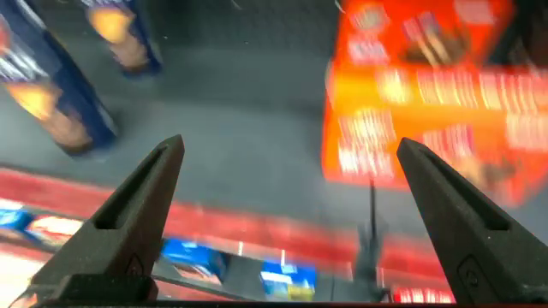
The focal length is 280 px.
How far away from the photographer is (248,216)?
0.902 ft

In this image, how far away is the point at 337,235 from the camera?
255 millimetres

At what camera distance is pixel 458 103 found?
0.668 ft

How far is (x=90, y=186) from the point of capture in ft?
1.00

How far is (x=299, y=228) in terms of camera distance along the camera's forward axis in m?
0.26

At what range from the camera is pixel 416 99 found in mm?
209

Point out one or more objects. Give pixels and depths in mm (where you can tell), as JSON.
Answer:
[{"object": "blue can", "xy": [51, 102]}, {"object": "orange box", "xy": [420, 102], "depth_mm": 209}]
